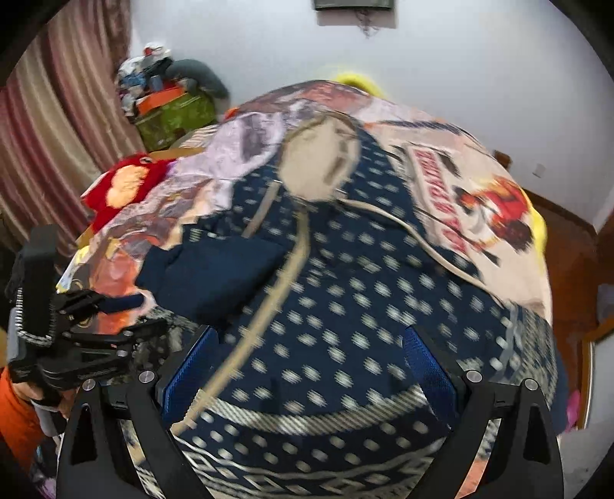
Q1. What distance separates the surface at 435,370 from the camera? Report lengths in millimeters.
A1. Approximately 74 mm.

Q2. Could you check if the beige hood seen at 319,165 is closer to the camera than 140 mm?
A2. no

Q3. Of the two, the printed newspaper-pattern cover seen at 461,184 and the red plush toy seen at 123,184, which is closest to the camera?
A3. It looks like the printed newspaper-pattern cover is nearer.

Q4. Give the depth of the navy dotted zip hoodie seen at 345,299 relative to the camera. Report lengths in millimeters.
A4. It's about 232 mm away.

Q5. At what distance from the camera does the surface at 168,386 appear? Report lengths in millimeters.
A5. 61 mm.

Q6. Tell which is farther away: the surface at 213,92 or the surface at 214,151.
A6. The surface at 213,92 is more distant.

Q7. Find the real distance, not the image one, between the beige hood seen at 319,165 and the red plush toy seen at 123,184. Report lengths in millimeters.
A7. approx 548 mm

